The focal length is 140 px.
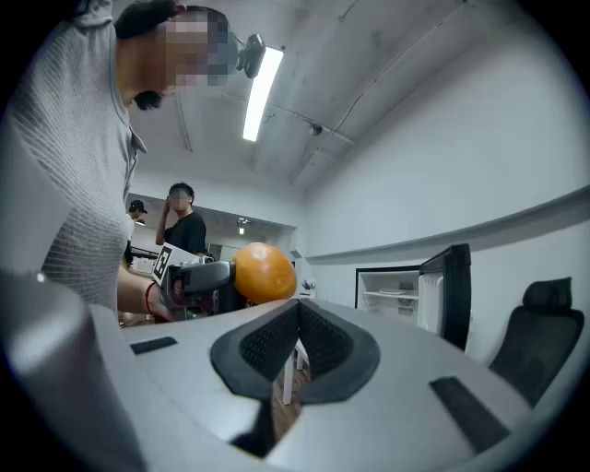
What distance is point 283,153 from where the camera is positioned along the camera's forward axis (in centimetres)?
242.2

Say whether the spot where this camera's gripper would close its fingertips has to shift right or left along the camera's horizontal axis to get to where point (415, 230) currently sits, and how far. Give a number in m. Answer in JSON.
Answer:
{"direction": "right", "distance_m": 0.999}

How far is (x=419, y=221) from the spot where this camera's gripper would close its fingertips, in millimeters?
1317

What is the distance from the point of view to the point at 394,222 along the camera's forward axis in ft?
3.856

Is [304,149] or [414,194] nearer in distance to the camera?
[414,194]

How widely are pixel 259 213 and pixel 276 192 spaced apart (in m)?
0.631

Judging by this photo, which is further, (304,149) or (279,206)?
(279,206)

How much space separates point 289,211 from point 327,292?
1.811 meters

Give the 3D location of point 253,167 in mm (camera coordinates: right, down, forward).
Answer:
(-951, -1377, 2759)

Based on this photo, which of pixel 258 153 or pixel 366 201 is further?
pixel 258 153

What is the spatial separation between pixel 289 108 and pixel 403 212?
1927mm

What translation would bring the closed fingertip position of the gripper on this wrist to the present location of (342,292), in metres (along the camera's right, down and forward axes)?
(0.631, 0.797, 1.673)

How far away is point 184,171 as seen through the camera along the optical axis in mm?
2246

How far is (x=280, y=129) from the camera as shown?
6.226ft

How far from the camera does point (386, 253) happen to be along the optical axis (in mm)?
1297

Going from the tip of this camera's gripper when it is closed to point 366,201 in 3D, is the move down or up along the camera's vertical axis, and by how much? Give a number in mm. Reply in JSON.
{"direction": "up", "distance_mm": 414}

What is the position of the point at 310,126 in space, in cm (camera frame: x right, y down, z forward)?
(16.3, -132.3, 151.1)

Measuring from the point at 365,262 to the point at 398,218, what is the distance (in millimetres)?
648

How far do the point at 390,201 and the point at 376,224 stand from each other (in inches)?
11.10

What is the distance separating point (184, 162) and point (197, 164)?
30.1 cm

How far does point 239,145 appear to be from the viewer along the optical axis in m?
2.310

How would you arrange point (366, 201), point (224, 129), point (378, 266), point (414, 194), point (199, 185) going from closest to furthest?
point (414, 194) → point (378, 266) → point (366, 201) → point (224, 129) → point (199, 185)

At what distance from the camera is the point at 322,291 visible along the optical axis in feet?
7.273

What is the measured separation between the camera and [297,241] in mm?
2881

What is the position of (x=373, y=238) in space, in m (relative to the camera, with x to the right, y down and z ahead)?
(0.824, 0.076, 1.387)

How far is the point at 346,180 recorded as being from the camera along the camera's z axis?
77.84 inches

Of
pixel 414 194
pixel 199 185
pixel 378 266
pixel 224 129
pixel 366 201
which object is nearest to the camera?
pixel 414 194
